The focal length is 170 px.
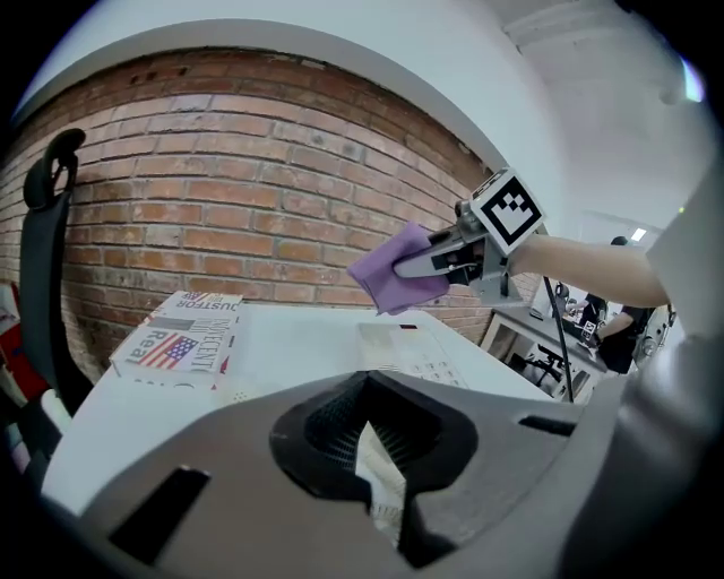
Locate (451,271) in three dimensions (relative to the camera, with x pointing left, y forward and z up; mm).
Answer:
(-131, 237, 25)

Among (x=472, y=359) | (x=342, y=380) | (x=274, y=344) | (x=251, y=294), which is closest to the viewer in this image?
(x=342, y=380)

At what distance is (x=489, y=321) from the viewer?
1063mm

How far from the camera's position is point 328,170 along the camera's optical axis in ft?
1.27

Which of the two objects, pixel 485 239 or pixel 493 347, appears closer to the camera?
pixel 485 239

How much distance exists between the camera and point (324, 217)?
424 mm

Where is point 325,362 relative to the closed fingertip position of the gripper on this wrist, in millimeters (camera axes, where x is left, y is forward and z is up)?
(75, 171, -76)

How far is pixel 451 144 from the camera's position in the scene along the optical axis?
49.9cm

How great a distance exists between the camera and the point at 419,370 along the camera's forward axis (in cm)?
23.8

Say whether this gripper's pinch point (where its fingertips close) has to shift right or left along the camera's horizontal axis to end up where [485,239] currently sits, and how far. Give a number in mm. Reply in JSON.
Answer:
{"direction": "right", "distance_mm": 119}

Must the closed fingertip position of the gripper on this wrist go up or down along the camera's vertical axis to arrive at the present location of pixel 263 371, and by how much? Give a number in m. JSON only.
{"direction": "down", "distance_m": 0.073}

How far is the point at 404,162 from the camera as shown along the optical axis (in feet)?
1.50

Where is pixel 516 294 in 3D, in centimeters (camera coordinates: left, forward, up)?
(-21.1, 19.0, -0.8)

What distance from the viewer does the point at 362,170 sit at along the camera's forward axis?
0.42 metres

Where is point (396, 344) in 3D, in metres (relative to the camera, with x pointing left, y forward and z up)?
(-0.055, 0.276, -0.094)

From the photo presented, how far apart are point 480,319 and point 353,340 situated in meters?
0.99

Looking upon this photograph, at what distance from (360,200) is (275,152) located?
0.25 meters

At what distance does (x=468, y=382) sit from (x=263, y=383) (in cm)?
36.7

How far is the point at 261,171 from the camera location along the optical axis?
0.32 m

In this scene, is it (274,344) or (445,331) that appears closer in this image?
(274,344)

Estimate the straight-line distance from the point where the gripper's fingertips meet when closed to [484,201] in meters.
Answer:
0.18

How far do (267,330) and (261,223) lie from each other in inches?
10.02

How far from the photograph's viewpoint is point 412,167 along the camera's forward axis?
47.4cm

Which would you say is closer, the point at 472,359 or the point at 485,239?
the point at 485,239

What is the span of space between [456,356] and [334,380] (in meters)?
0.39

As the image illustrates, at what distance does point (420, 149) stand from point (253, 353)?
0.72m

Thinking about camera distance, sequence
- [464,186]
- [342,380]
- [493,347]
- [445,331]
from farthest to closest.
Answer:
[493,347]
[464,186]
[445,331]
[342,380]
